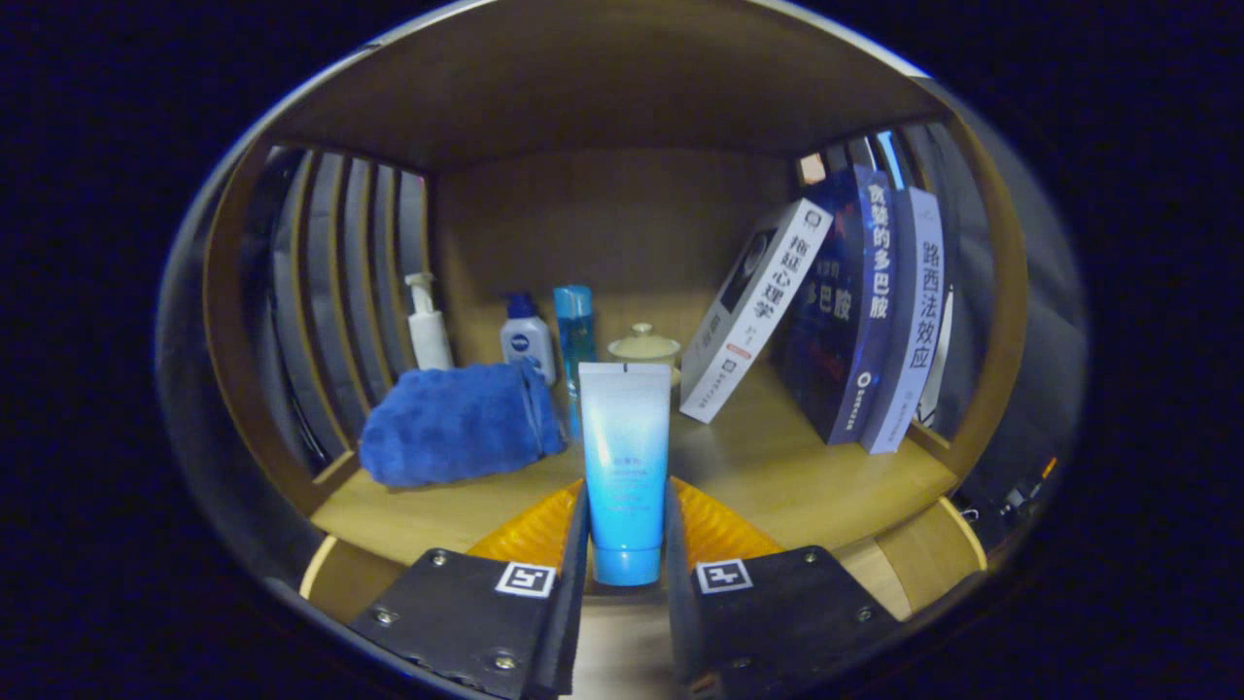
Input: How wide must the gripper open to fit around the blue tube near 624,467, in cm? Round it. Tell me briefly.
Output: A gripper closing on the blue tube near 624,467 needs an opening of about 3 cm.
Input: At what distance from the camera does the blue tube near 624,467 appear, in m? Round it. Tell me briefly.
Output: From the viewpoint of this photo, the blue tube near 624,467 is 0.12 m away.
